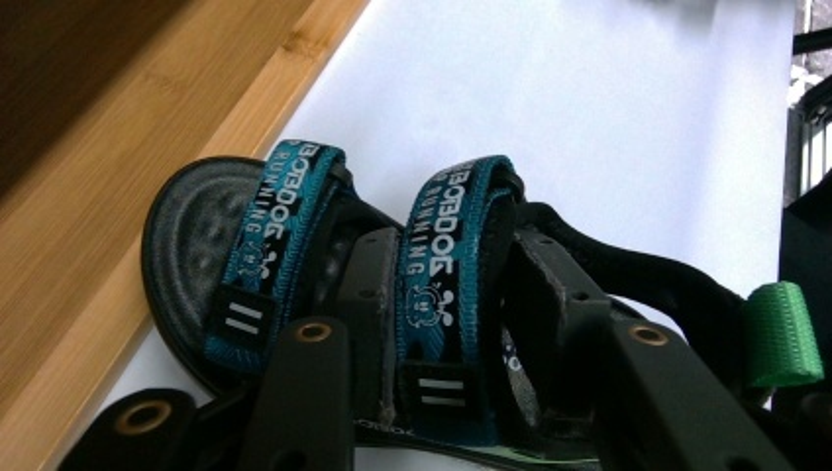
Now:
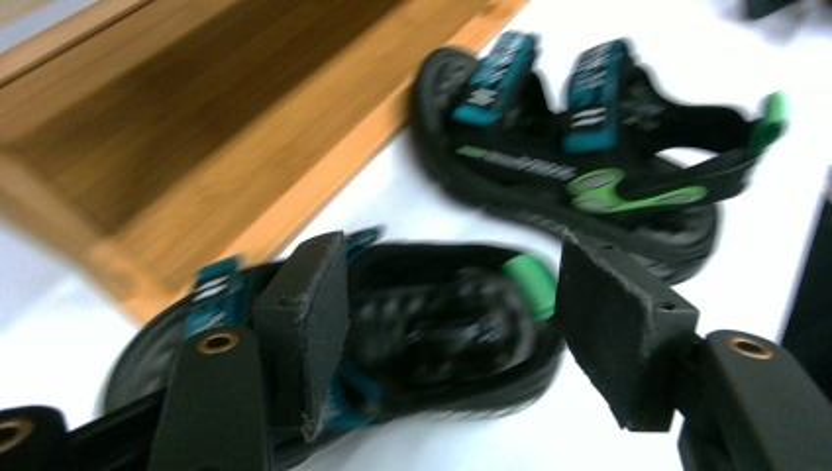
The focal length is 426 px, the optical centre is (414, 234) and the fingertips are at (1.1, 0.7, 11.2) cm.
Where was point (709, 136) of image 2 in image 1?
[661, 289]
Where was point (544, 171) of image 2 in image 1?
[389, 431]
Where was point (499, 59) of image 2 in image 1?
[269, 225]
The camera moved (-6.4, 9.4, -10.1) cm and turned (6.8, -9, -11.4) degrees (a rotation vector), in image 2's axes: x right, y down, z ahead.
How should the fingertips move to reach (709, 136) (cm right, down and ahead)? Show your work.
Same point in image 1: (661, 289)
Lens distortion: small
With the camera's turn undone = (661, 289) rotated by (-6.8, 9, 11.4) degrees = (746, 413)
Shift in y = 413 - 136 = 277 px
Pixels from centre = 413 - 234 = 179 px
Depth = (focal length · move down - pixels from centre · move ahead) / shift = (426 · 9.4 - 179 · (-10.1)) / 277 = (4004.4 - (-1807.9)) / 277 = 5812.3 / 277 = 21.0 cm
Right of the camera ≈ 14.7 cm
Down from the camera ≈ -4.9 cm
Offset = (right, down, depth) - fingertips = (14.7, -4.9, 21.0) - (1.1, 0.7, 11.2) = (13.6, -5.6, 9.8) cm
Between the fingers? no
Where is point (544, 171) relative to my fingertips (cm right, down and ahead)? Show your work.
Same point in image 1: (389, 431)
Lens distortion: small
With the camera's turn undone = (389, 431) rotated by (-6.8, 9, 11.4) degrees = (410, 492)
Shift in y = 492 - 171 = 321 px
Pixels from centre = 492 - 234 = 258 px
Depth = (focal length · move down - pixels from centre · move ahead) / shift = (426 · 9.4 - 258 · (-10.1)) / 321 = (4004.4 - (-2605.8)) / 321 = 6610.2 / 321 = 20.6 cm
Right of the camera = (x - centre x) · depth / focal length = (544 - 414) · 20.6 / 426 = 6.3 cm
Down from the camera = (y - centre y) · depth / focal length = (171 - 234) · 20.6 / 426 = -3.0 cm
Offset = (right, down, depth) - fingertips = (6.3, -3.0, 20.6) - (1.1, 0.7, 11.2) = (5.2, -3.7, 9.4) cm
Between the fingers? no
